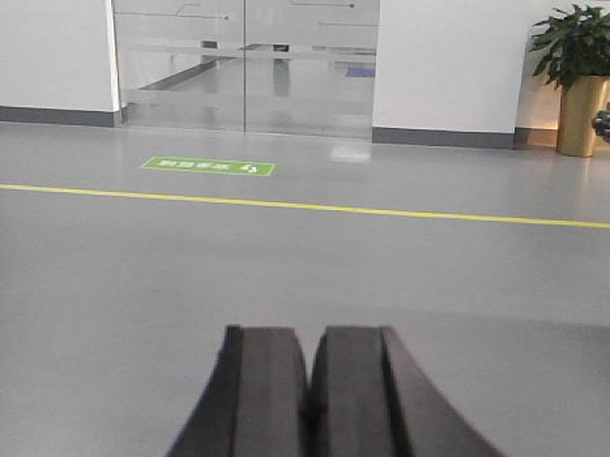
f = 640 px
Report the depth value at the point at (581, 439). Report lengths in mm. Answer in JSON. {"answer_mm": 1541}
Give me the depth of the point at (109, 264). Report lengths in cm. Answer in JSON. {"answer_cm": 238.9}
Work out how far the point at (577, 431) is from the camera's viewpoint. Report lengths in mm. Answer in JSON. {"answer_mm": 1566}
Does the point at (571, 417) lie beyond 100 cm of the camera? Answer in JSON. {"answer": true}
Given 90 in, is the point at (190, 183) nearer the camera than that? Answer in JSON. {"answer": false}
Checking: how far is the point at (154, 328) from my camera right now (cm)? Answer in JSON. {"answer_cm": 196.5}
